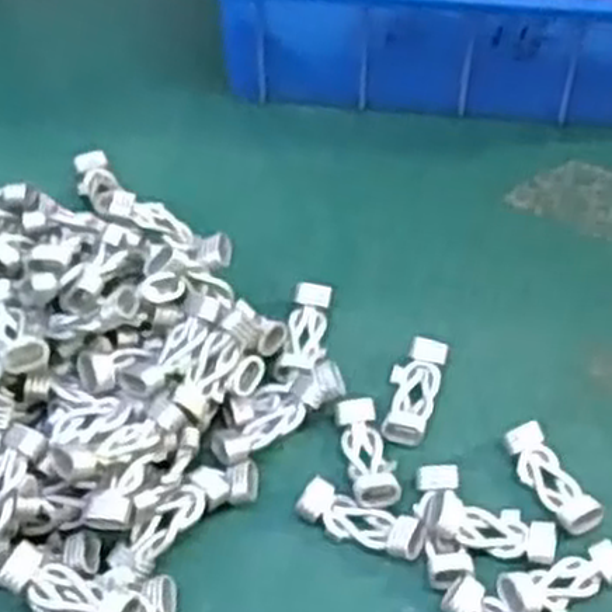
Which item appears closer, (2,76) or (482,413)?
(482,413)

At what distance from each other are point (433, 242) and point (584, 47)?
4.38 inches

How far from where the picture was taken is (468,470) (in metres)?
0.384

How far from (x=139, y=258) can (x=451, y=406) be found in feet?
0.417

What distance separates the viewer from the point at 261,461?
15.27 inches

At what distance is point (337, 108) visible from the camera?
1.693 ft

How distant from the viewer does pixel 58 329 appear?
38.4 centimetres

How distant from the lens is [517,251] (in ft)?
1.497

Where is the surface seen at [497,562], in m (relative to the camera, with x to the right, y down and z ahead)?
(0.064, 0.086, 0.359)

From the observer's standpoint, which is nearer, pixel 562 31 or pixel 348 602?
pixel 348 602

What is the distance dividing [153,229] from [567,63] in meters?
0.198

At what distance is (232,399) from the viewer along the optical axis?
39.5cm

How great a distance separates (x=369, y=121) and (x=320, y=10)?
58 millimetres

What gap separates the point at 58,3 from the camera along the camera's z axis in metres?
0.571

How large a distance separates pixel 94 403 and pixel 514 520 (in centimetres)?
14.9

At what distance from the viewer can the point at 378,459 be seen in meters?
0.386

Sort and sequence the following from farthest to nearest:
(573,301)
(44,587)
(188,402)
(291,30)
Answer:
1. (291,30)
2. (573,301)
3. (188,402)
4. (44,587)

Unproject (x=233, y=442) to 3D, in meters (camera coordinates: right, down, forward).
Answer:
(-0.025, 0.048, 0.380)

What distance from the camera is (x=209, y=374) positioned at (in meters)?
0.389

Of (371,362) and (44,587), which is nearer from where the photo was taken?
(44,587)

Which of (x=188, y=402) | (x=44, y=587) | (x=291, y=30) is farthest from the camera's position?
(x=291, y=30)

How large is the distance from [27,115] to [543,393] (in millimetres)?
272

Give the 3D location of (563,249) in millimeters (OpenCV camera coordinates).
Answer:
(109, -24, 456)
